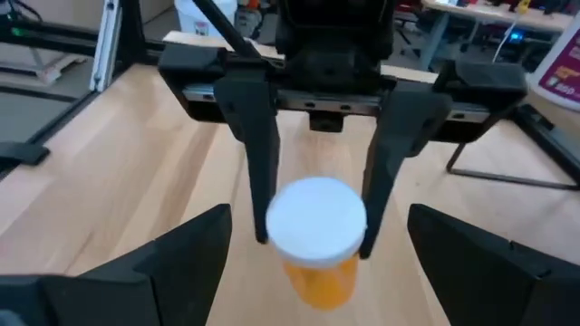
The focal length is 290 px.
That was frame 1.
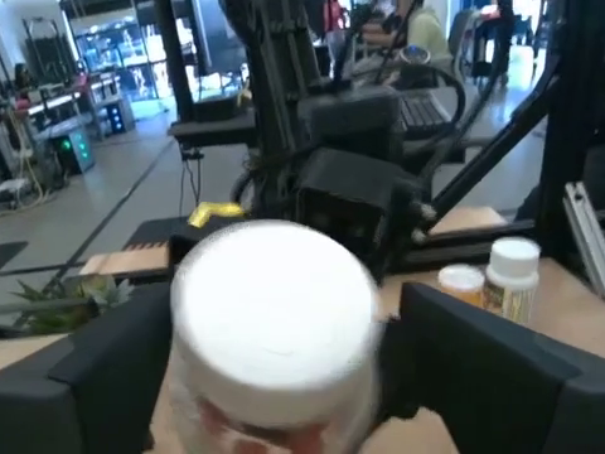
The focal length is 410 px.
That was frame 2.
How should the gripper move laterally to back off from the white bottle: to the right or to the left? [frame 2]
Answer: Left
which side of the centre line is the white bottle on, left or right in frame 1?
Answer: Right
